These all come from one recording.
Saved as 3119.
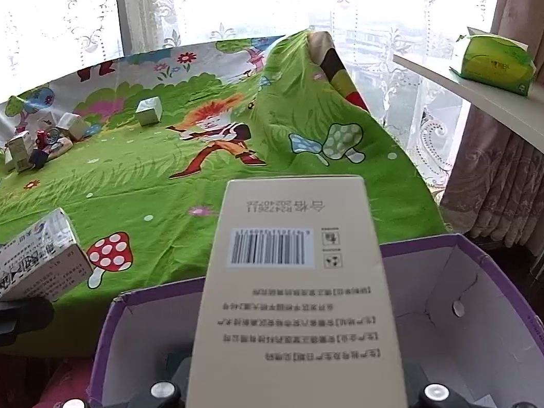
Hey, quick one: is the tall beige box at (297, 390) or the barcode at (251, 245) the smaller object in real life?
The barcode.
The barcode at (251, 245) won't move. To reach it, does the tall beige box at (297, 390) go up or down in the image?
Up.
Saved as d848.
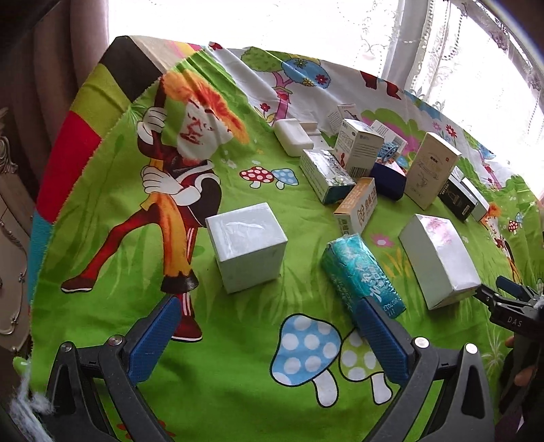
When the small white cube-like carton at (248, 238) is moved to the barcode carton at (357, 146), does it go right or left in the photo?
Right.
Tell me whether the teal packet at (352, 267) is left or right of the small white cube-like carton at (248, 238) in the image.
Right.
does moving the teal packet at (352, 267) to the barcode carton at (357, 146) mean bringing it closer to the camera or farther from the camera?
Farther.
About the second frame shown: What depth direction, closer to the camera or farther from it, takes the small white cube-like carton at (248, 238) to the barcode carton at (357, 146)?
Farther.
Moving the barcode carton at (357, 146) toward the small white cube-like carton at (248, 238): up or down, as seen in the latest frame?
Down.
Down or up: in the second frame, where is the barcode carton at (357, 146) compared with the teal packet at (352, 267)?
Up.
